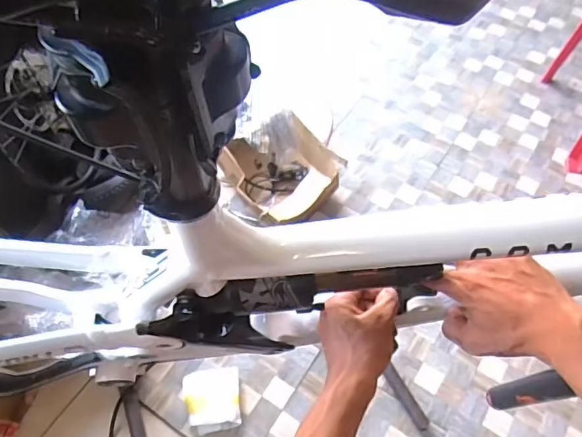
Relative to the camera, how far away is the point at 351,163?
177.1 centimetres

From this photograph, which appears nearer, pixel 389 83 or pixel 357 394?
pixel 357 394

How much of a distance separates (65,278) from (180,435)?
1.804ft

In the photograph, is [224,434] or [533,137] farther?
[533,137]

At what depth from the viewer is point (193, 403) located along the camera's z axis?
1.296m

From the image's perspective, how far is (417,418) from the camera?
1.299 meters

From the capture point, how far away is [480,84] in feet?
6.406

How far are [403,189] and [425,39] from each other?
921 millimetres

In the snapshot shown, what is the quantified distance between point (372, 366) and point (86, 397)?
1.143 m

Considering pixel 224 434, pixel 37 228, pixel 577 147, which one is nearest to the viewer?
pixel 224 434

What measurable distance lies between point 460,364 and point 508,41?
4.599 feet

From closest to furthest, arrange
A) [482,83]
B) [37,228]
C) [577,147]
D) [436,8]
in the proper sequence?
[436,8] → [37,228] → [577,147] → [482,83]

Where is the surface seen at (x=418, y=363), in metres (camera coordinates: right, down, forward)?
(0.362, 0.412, 1.394)

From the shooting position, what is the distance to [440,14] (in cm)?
18.4

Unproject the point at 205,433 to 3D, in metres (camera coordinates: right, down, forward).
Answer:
(-0.223, 0.563, 1.285)

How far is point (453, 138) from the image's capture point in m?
1.816

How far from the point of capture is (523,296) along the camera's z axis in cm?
42.8

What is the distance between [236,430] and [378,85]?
53.05 inches

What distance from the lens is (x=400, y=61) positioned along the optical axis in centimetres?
196.8

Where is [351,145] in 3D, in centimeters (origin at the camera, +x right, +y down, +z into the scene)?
(22.2, -27.1, 181.0)

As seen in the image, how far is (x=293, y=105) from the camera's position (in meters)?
1.815

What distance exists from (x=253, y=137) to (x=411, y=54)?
84.7 centimetres

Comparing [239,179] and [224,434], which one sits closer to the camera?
[224,434]
